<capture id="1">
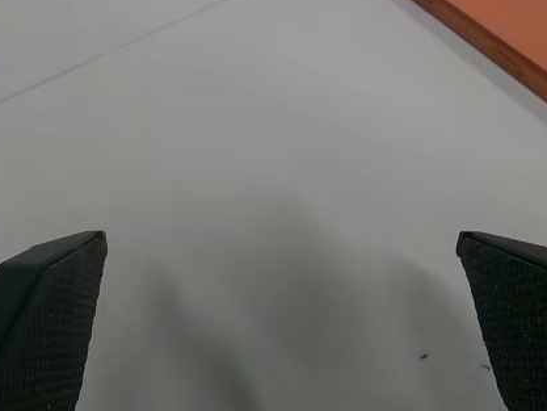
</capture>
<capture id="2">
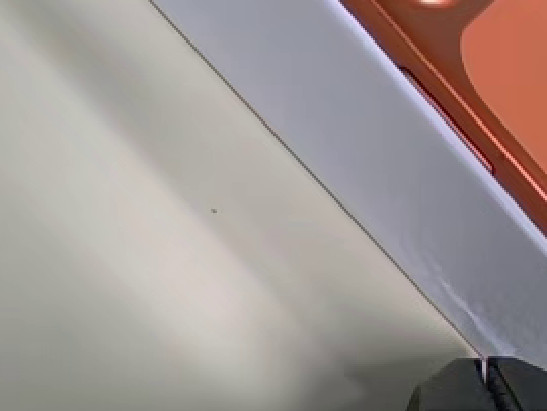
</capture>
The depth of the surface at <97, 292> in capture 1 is 97 mm.
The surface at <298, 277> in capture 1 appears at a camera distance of 146 mm.
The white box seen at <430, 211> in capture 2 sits 98 mm from the camera.
